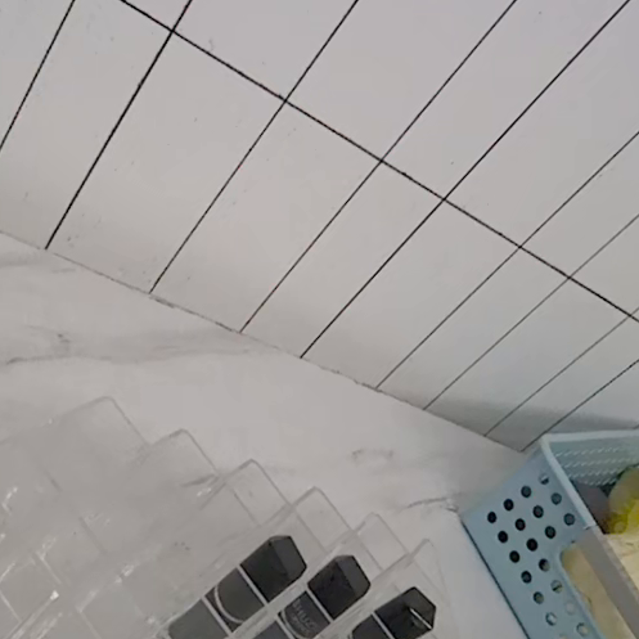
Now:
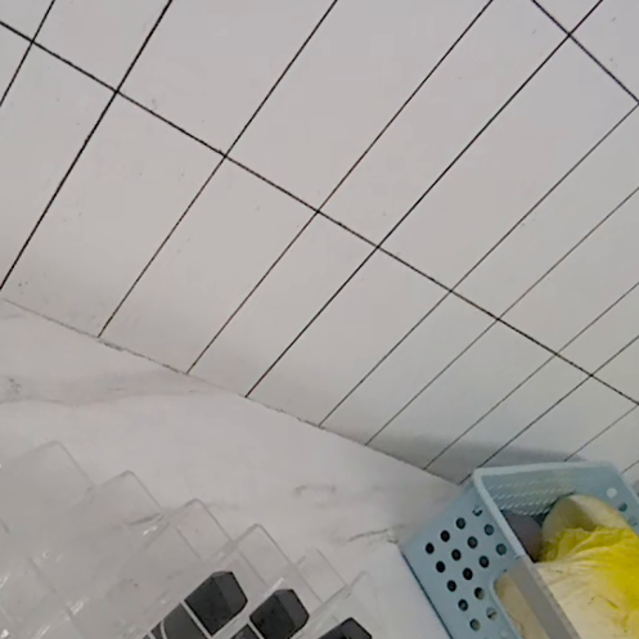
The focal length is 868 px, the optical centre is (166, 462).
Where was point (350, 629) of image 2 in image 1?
[412, 598]
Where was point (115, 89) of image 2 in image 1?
[171, 28]
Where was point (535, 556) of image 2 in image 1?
[605, 527]
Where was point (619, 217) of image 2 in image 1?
out of view
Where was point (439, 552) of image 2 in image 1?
[501, 521]
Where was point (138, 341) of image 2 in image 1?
[190, 297]
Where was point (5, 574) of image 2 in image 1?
[54, 534]
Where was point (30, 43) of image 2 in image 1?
out of view
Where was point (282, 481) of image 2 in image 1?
[338, 445]
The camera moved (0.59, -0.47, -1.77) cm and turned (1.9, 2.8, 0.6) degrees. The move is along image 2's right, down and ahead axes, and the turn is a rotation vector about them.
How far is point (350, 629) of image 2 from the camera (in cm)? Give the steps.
Same point in image 1: (412, 598)
Lens distortion: small, but non-square pixels can throw off triangulation
Depth by eye ≈ 42.0 cm
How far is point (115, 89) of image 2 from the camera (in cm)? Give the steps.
Same point in image 1: (171, 28)
Lens distortion: small, but non-square pixels can throw off triangulation
Depth by eye ≈ 46.9 cm
